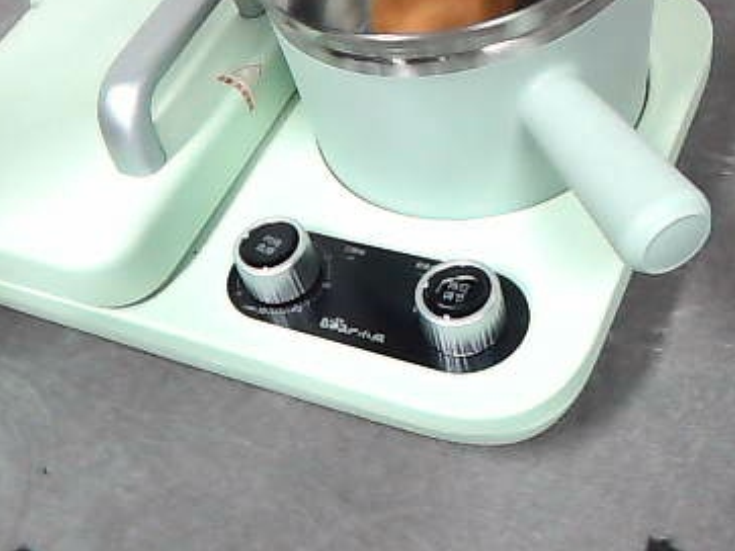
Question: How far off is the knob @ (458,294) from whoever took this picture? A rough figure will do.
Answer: 351 millimeters

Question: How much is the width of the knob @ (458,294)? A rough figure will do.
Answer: 33 millimeters

